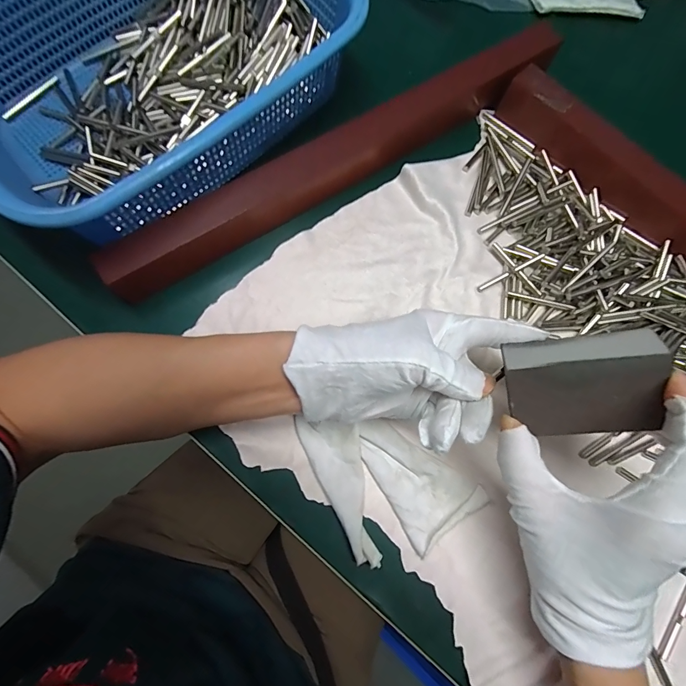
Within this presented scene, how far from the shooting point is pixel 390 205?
30.0 centimetres

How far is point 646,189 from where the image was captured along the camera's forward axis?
0.930 ft

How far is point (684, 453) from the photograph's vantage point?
0.15m

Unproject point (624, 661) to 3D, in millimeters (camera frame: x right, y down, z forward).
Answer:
(132, 150, 171)

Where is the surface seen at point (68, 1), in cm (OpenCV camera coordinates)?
(-21.0, -26.1, 27.9)

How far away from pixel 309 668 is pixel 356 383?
0.34 metres

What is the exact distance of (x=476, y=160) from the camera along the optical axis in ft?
1.01

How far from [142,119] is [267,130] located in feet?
0.35

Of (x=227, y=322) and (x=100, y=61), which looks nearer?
(x=227, y=322)

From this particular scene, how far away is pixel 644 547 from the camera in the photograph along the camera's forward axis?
15.2 centimetres

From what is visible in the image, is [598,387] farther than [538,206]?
No

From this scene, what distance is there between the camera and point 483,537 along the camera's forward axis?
0.24m

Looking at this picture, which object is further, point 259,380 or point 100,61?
point 100,61

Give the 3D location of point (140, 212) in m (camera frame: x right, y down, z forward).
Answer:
(-0.137, -0.088, 0.247)

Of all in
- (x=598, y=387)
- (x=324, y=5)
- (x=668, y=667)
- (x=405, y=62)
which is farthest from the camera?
(x=405, y=62)

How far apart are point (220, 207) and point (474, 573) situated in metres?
0.30

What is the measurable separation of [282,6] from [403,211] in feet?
0.61

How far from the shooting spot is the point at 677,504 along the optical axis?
148 mm

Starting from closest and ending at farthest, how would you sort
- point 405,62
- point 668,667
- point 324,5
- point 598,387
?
point 598,387
point 668,667
point 324,5
point 405,62

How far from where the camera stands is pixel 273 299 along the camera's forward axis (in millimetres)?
276

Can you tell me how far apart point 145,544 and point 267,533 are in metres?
0.14

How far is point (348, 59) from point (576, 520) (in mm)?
472

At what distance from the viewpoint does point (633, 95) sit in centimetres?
65.1
